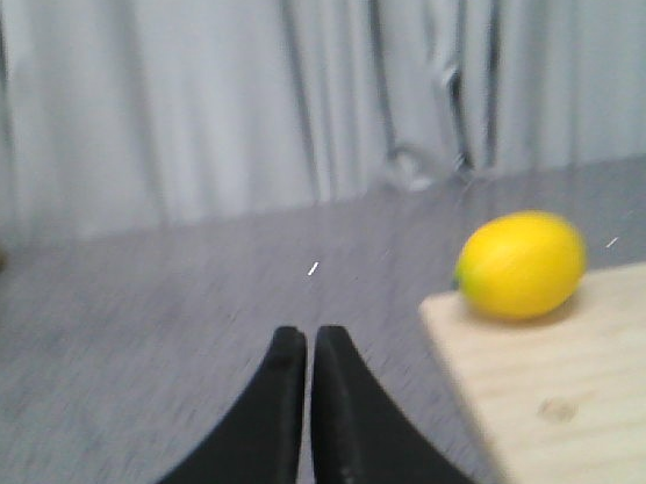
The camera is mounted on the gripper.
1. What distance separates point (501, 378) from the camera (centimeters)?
34.4 centimeters.
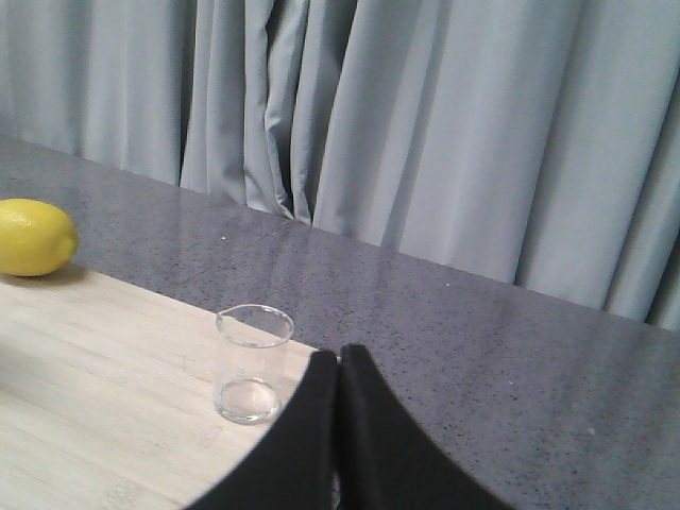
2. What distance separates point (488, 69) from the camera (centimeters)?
62.2 centimeters.
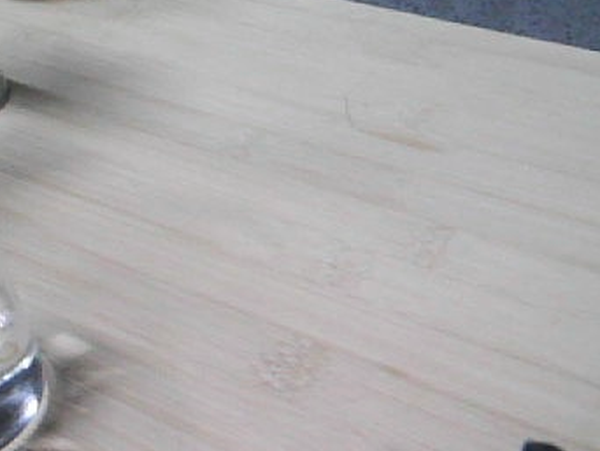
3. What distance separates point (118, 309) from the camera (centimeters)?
23.8 centimeters.
